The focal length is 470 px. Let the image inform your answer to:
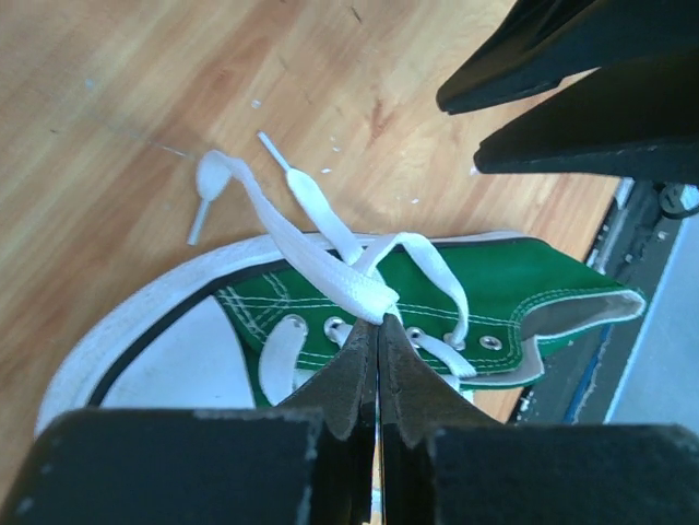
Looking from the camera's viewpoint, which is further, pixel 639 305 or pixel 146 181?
pixel 639 305

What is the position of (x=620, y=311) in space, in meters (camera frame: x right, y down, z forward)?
(0.140, 0.025, 0.232)

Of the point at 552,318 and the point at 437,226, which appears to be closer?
the point at 552,318

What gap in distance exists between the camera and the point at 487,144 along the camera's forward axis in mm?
175

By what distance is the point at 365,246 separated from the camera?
7.60 inches

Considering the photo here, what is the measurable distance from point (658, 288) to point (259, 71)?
0.411 meters

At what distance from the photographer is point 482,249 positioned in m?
0.229

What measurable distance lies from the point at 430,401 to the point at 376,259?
0.110 m

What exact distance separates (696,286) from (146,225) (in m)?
0.541

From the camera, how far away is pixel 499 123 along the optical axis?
271 millimetres

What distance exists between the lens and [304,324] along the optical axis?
16.6 centimetres

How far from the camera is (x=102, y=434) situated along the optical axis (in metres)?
0.034

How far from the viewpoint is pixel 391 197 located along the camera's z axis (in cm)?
23.2

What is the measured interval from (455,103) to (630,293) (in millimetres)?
154

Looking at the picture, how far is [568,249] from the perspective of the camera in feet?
1.082

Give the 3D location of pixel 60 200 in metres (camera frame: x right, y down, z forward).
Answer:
(-0.092, -0.020, 0.157)

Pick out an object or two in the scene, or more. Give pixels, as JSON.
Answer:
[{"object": "laces", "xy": [316, 257]}]

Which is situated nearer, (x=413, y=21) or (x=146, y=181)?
(x=146, y=181)
